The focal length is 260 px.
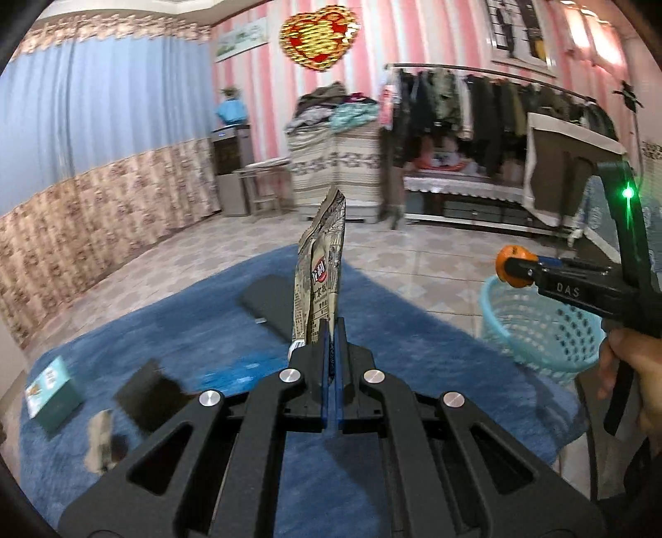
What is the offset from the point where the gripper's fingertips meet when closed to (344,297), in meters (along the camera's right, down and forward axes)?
(0.020, 0.016, 0.252)

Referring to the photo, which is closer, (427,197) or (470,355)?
(470,355)

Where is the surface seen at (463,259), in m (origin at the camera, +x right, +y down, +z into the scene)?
(0.845, -0.026, 1.486)

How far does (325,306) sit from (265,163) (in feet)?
7.613

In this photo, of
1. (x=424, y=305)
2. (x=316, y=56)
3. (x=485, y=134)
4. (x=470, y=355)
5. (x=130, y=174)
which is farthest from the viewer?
(x=316, y=56)

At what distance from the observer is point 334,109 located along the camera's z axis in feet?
6.035

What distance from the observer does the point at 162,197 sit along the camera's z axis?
85.54 inches

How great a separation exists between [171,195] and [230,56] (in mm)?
1837

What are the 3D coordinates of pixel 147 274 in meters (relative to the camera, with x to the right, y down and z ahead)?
(-1.451, 0.086, 1.651)

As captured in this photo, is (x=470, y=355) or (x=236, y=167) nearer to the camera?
(x=470, y=355)

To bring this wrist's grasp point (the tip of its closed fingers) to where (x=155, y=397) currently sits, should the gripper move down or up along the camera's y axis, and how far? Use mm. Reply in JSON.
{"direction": "down", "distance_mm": 98}

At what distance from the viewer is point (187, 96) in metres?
2.063

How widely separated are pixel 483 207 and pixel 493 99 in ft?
2.949

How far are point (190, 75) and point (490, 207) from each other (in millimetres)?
3375

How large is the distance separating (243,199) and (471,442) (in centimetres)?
288.3

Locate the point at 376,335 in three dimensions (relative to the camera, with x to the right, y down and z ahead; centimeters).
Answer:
(5.7, 9.0, 31.1)

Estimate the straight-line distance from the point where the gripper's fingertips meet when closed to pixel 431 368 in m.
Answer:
0.188

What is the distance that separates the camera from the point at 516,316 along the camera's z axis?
0.426 metres

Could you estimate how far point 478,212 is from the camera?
6.001 feet

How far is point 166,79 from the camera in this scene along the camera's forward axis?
5.726ft

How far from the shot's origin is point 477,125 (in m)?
1.413

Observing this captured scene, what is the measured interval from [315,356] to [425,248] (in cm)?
170.1

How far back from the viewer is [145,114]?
5.509ft

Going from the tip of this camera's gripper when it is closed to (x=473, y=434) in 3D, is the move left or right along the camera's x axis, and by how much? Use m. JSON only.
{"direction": "right", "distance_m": 0.040}

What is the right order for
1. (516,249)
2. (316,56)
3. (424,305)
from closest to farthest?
(516,249) < (424,305) < (316,56)

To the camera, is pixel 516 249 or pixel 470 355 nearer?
pixel 516 249

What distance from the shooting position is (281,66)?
2.086 meters
